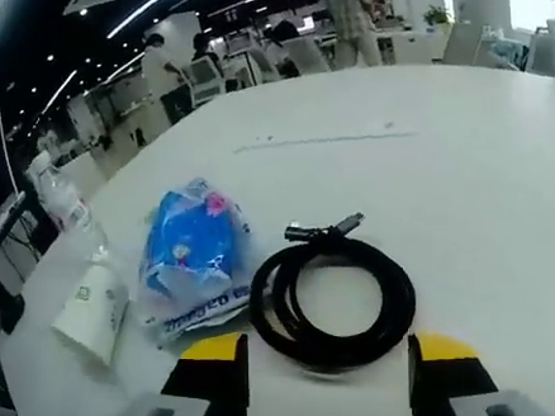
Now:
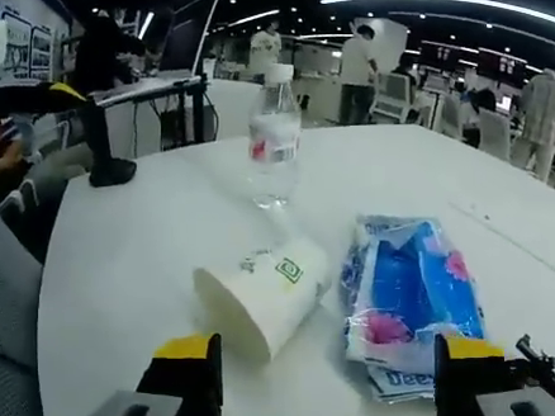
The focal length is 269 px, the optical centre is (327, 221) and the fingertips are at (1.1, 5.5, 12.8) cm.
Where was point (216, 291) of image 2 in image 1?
[61, 334]
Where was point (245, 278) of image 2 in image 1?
[63, 315]
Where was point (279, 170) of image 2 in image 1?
[84, 226]
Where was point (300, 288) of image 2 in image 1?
[95, 301]
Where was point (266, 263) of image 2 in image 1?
[71, 297]
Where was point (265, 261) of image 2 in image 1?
[71, 296]
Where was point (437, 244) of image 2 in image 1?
[190, 199]
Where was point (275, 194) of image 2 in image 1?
[98, 243]
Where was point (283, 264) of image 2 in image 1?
[79, 292]
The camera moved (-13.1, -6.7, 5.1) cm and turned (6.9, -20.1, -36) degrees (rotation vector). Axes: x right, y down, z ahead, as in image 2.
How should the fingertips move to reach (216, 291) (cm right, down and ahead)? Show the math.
Same point in image 1: (61, 334)
Lens distortion: too large to triangulate
Depth by eye ≈ 15.5 cm
Right of the camera ≈ -7.0 cm
Down from the camera ≈ 4.4 cm
From the fingertips = (right, down, depth) - fingertips = (-7.0, 4.4, 15.5) - (1.1, 5.5, 12.8) = (-8.1, -1.1, 2.7) cm
Would closing now pinch that exact spot? no
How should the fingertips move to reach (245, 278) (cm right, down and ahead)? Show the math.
Same point in image 1: (63, 315)
Lens distortion: too large to triangulate
Depth by eye ≈ 15.0 cm
Right of the camera ≈ -4.8 cm
Down from the camera ≈ 3.3 cm
From the fingertips = (right, down, depth) - fingertips = (-4.8, 3.3, 15.0) - (1.1, 5.5, 12.8) = (-5.9, -2.2, 2.2) cm
Would closing now pinch that exact spot? no
